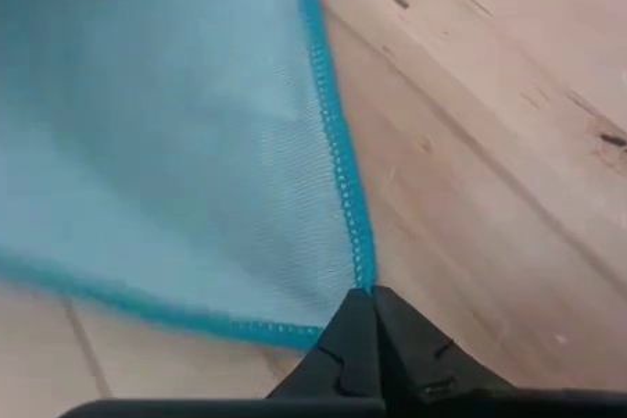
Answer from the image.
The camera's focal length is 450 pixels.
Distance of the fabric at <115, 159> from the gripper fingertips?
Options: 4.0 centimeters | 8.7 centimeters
8.7 centimeters
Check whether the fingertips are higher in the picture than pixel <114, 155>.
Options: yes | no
no
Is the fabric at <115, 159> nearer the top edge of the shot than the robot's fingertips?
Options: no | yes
yes
